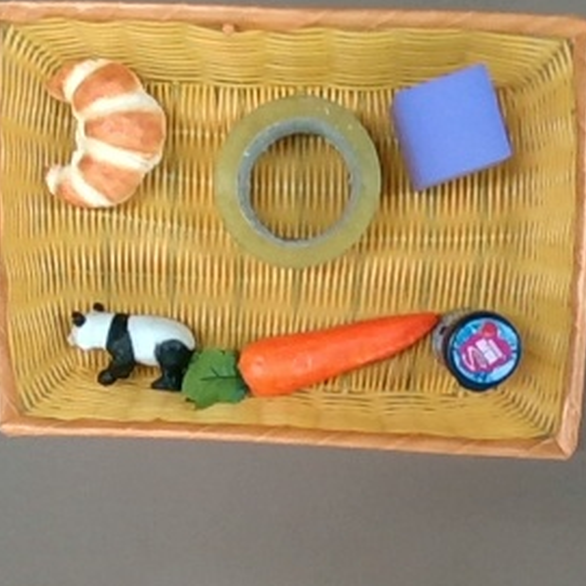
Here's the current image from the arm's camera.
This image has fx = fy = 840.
Query: Estimate how far the basket at pixel <500, 238> lies from the tape at pixel <299, 115> in the physical scene. (in cm)
Result: 16.8
Query: How far should the jaws open to grab the tape at pixel <299, 115>? (in cm)
Result: 11.2
Query: What distance is the tape at pixel <299, 115> from the camera at? (in cm)
Result: 55.7
